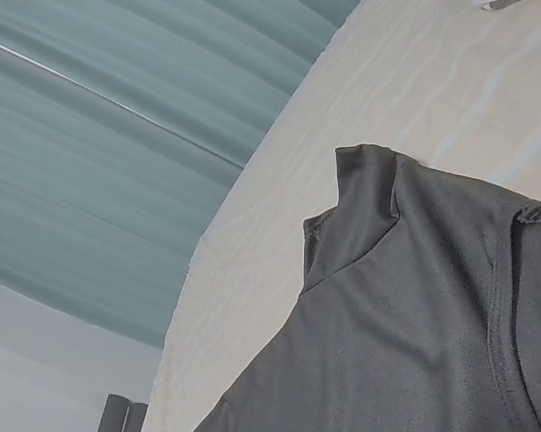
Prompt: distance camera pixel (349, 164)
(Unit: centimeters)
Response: About 32.0 centimeters

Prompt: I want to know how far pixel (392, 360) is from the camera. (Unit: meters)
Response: About 0.191 meters

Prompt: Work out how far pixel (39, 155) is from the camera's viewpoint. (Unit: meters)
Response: About 1.752 meters

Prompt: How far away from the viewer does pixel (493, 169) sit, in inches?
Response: About 7.7 inches

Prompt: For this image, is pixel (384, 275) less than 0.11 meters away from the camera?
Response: No

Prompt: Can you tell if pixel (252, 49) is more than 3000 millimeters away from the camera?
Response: No

